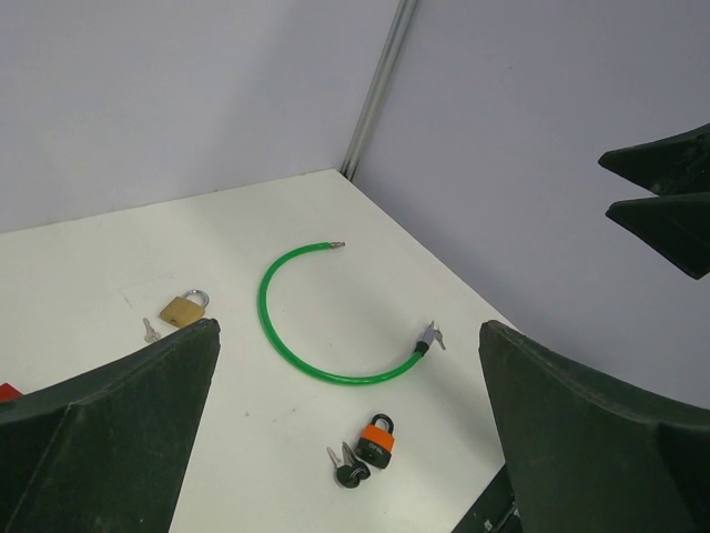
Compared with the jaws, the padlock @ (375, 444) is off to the right.
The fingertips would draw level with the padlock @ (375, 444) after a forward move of 10cm.
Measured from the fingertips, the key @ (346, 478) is 43cm away.
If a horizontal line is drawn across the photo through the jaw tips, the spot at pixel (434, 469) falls below it.
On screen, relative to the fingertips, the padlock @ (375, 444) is lower.
